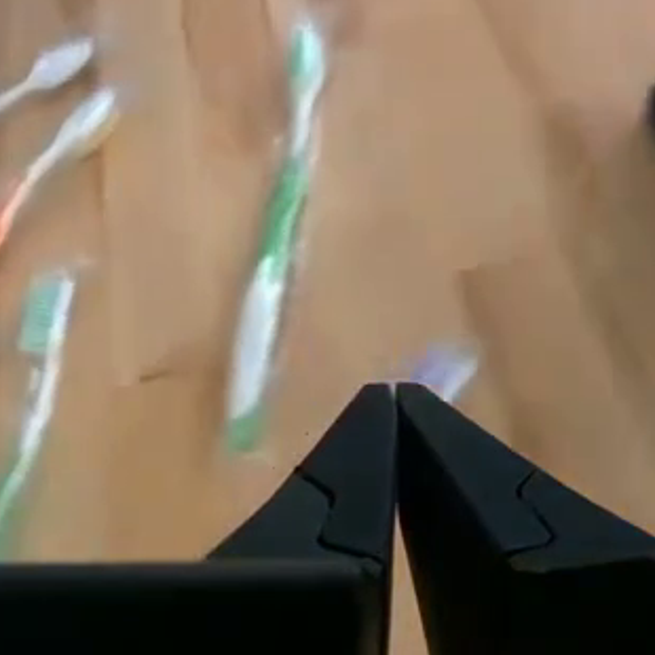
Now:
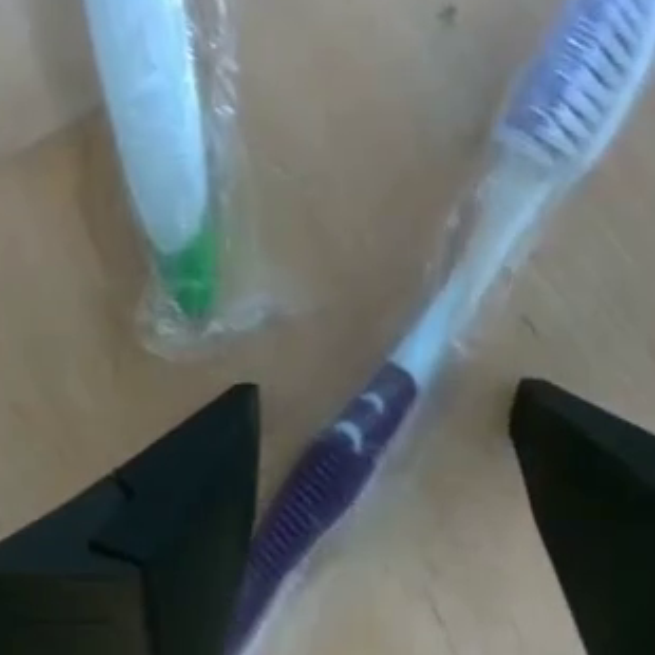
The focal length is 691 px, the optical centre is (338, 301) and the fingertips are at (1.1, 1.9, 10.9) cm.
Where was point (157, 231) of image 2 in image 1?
[233, 409]
